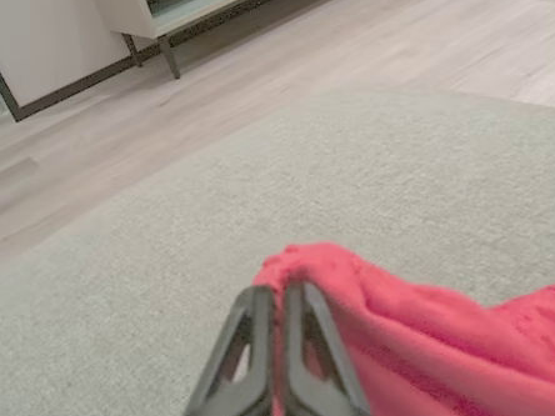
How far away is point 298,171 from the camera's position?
42.1 centimetres

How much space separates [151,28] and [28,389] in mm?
1756

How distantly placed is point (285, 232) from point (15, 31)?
1.97 meters

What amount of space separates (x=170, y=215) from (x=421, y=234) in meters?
0.19

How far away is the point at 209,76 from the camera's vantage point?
1.94m

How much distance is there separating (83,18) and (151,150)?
31.99 inches

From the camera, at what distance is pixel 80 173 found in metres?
1.60

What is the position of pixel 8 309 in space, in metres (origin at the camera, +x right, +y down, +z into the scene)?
(-0.175, 0.066, 0.394)

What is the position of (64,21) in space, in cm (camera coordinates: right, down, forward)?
(-71.0, -61.8, 209.5)

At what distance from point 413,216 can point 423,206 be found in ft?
0.04

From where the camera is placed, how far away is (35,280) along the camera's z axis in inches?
16.41

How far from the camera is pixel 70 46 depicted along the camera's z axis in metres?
2.13

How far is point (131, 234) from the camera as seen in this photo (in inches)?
16.54

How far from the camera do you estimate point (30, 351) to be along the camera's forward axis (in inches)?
13.32

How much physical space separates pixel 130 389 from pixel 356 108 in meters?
0.31

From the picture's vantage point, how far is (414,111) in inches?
18.46

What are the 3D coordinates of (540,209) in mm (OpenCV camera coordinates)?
(128, 1, 302)

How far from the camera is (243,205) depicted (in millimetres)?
400
